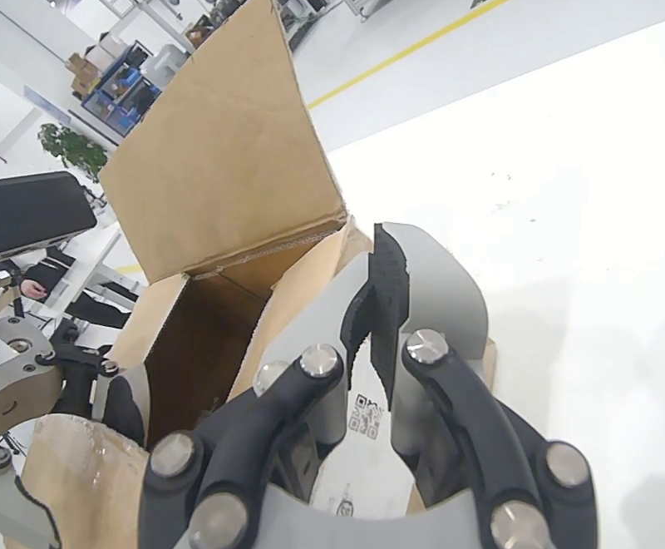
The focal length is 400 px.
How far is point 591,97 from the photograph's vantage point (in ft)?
1.08

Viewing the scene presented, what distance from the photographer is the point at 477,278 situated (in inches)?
12.65

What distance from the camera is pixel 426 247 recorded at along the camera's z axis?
0.351 feet

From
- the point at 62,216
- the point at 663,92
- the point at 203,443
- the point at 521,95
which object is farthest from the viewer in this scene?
the point at 521,95

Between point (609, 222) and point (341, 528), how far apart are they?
0.29 m

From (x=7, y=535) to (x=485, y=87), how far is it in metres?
1.83

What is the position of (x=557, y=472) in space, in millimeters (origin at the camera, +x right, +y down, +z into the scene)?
(38, 34, 64)

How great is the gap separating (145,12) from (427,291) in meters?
6.33

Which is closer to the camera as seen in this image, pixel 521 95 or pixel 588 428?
pixel 588 428

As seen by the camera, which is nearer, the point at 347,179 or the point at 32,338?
the point at 32,338

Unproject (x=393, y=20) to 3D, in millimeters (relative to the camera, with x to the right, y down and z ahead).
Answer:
(423, -1880, 2804)

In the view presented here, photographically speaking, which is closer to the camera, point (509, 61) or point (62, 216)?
point (62, 216)

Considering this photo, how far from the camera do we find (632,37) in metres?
0.33

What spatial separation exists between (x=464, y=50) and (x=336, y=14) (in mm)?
2872

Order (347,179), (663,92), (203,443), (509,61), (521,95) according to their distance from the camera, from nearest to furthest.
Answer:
1. (203,443)
2. (663,92)
3. (521,95)
4. (347,179)
5. (509,61)

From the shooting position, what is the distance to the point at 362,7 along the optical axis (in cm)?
327.5

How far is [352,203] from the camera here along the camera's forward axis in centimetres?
55.0

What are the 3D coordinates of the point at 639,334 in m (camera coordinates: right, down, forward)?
(0.177, 0.037, 0.210)

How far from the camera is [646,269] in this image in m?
0.23

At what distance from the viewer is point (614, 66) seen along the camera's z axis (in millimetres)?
326

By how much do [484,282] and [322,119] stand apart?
2.67 metres

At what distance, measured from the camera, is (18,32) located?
15.586 feet

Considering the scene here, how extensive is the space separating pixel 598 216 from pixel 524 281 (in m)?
0.07
